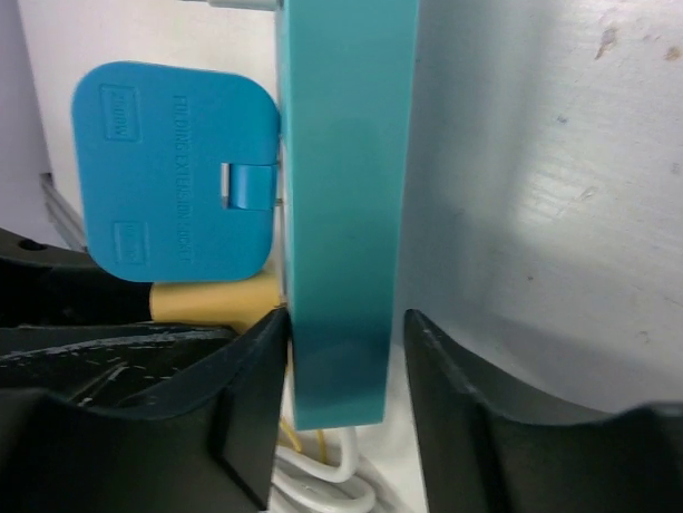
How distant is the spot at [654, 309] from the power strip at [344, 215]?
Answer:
86 millimeters.
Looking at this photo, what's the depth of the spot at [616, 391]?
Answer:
125 millimeters.
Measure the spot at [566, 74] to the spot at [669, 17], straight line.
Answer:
23 millimeters.
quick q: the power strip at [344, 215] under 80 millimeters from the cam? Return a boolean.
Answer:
False
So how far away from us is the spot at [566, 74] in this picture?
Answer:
116 millimeters.
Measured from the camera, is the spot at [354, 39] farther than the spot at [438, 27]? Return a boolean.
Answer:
False
